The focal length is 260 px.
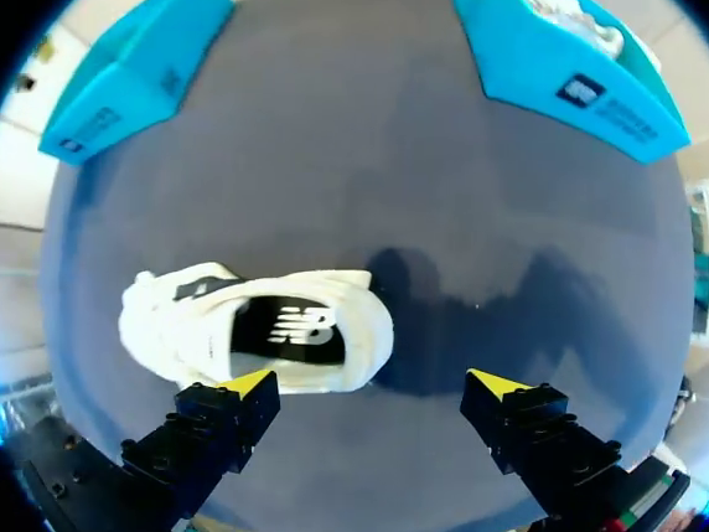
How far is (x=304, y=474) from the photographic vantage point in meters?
0.227

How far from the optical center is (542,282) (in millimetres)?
224

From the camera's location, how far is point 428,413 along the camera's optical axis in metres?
0.224

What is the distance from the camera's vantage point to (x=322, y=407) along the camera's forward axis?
0.231 meters

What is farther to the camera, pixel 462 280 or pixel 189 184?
pixel 189 184

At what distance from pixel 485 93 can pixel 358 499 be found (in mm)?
514

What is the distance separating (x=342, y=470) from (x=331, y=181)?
1.009 ft

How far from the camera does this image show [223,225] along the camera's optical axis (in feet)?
0.805

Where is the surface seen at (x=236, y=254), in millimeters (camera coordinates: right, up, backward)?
(-119, 12, -243)

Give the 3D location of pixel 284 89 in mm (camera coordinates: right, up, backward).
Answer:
(-85, 207, -249)

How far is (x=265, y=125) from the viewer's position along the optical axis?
0.813 ft

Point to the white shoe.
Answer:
[257, 328]

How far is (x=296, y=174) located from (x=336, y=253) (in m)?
0.090

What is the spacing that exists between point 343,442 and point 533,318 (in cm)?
23.9

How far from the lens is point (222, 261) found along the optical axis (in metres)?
0.243

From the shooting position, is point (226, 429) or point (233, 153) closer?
point (226, 429)

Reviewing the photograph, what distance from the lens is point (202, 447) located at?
51mm

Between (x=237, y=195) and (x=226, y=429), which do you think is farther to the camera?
(x=237, y=195)
